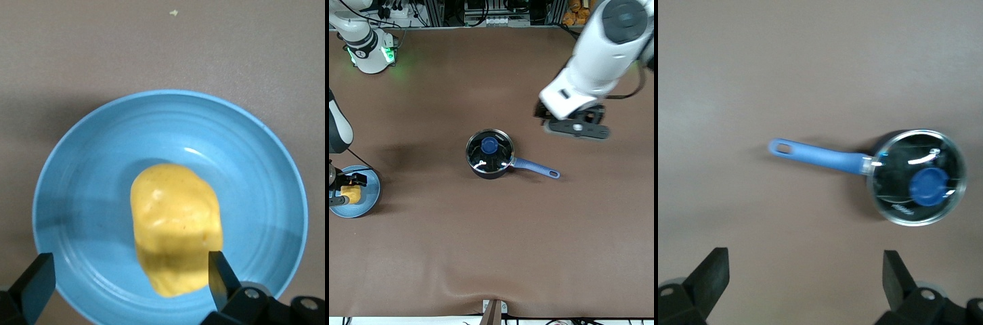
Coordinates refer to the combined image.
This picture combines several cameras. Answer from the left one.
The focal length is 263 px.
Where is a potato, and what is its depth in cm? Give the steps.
Pixel: (176, 227)
Opposite edges: (168, 164), (186, 292)
Span in pixels = sqrt((186 - 168)**2 + (292 - 164)**2) = 129 px
Physical span ~ 8.4 cm
Distance = focal length * physical span / span in pixels = 263 * 8.4 / 129 = 17.1 cm
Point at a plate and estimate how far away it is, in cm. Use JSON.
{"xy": [87, 170], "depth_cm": 19.6}
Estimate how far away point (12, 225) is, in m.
0.22
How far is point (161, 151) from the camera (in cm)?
19.3
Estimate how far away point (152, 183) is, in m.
0.17
